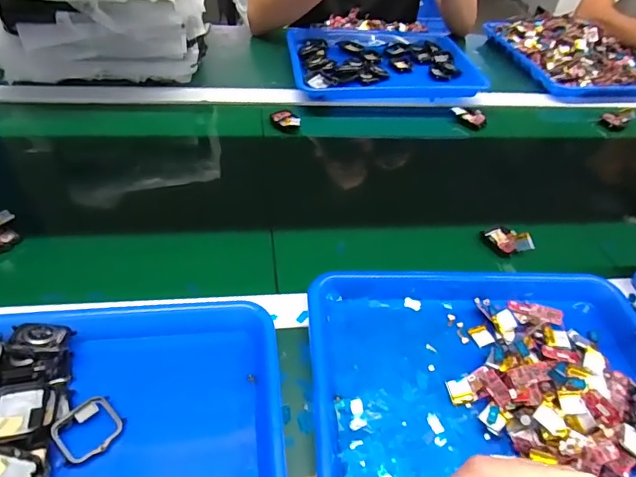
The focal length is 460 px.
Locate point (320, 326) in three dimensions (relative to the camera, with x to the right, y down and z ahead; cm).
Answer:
(0.2, 8.1, 42.1)

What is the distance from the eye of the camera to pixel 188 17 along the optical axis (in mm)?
646

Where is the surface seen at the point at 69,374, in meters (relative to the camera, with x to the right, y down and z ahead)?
(-0.212, 0.116, 0.389)

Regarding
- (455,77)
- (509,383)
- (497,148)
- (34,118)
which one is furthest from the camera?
(497,148)

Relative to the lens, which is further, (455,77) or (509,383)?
(455,77)

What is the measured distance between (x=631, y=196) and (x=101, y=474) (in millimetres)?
1269

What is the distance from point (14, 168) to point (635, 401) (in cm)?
99.5

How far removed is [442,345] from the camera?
0.441 metres

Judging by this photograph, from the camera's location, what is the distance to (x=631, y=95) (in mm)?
845

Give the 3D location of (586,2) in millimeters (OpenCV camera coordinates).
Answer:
(620, -547, 1053)

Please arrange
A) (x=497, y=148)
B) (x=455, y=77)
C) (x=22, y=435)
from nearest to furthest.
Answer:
(x=22, y=435)
(x=455, y=77)
(x=497, y=148)

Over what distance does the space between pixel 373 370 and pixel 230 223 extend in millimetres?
737

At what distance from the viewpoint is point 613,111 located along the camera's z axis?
0.777 meters

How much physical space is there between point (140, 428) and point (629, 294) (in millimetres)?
517

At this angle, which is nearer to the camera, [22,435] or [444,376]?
[22,435]

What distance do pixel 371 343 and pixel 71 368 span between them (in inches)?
10.51

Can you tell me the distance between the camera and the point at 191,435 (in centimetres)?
36.6

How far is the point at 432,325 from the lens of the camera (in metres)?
0.457

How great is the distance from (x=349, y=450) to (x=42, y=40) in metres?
0.658

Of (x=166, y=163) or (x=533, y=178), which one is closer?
(x=166, y=163)

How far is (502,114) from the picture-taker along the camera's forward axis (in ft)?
2.482

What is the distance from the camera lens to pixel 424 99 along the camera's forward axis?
2.596ft

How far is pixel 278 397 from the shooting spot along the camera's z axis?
36.7 cm
